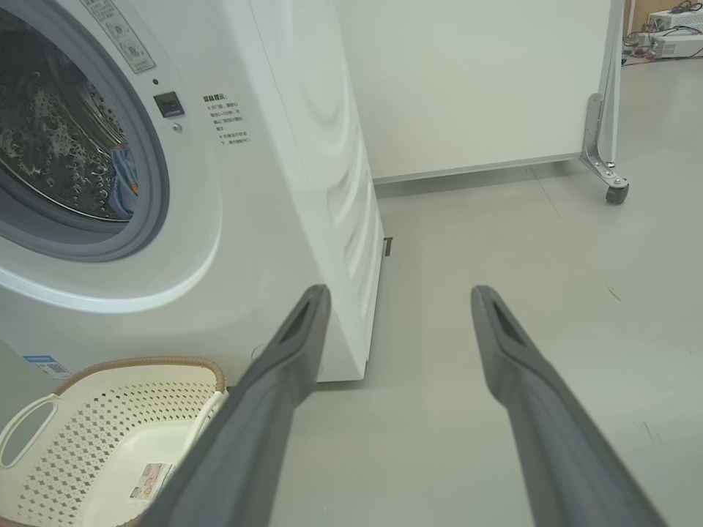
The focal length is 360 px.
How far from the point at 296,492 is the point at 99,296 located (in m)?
0.399

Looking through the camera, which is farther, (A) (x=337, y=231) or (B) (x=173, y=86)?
(A) (x=337, y=231)

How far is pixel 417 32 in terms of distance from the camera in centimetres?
85.0

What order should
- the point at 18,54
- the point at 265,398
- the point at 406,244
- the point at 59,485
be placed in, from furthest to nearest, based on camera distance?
the point at 406,244 → the point at 18,54 → the point at 59,485 → the point at 265,398

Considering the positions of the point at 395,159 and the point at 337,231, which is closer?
the point at 337,231

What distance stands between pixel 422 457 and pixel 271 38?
0.538m

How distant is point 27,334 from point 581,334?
0.920 m

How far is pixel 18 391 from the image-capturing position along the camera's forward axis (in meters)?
0.788

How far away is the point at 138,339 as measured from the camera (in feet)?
1.870

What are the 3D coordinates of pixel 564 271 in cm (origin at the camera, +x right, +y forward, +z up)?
(44.7, 71.6, -1.6)

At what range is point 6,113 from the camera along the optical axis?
646mm

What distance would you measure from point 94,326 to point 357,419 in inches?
16.54

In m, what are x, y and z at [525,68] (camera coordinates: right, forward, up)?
(0.416, 0.852, 0.468)

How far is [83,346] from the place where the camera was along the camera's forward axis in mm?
600

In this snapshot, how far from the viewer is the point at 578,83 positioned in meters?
0.851

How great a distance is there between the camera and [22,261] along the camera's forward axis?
1.739 feet

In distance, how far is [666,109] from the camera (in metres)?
1.255

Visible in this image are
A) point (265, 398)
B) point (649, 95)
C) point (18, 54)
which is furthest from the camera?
point (649, 95)

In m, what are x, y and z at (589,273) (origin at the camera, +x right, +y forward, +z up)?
(0.490, 0.696, -0.018)

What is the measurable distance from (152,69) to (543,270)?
0.727m

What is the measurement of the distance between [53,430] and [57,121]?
558 millimetres

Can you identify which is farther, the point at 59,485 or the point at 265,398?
the point at 59,485

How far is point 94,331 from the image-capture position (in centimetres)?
56.9
